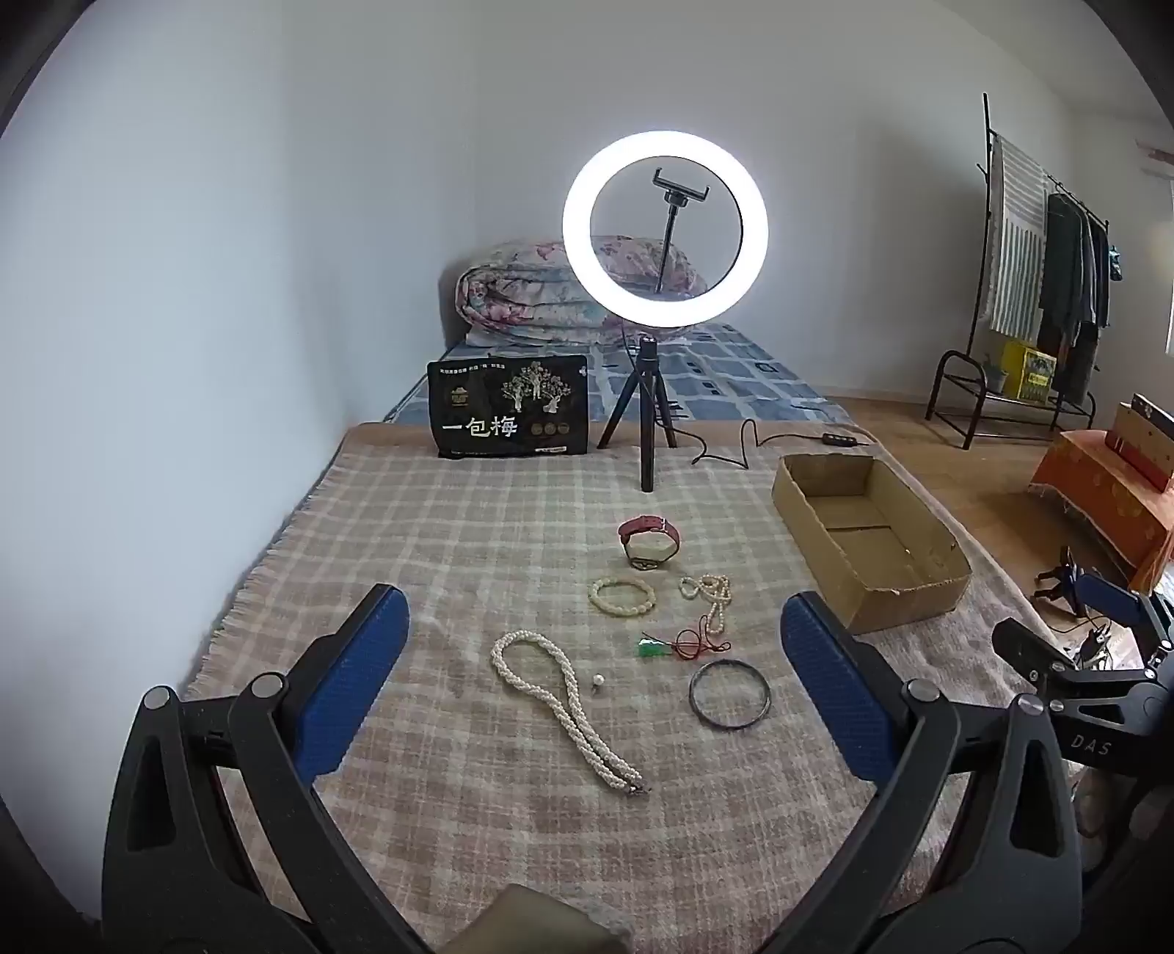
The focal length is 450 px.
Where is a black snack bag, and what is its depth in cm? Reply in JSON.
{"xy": [511, 408], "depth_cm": 63.3}
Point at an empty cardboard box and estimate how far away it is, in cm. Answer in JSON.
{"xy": [866, 536], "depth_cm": 48.0}
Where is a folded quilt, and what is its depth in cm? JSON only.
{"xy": [544, 294], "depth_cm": 121.4}
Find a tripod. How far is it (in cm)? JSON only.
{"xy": [650, 412], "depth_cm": 59.2}
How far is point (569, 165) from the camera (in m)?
1.43
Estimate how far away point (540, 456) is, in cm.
65.8
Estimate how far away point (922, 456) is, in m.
1.38
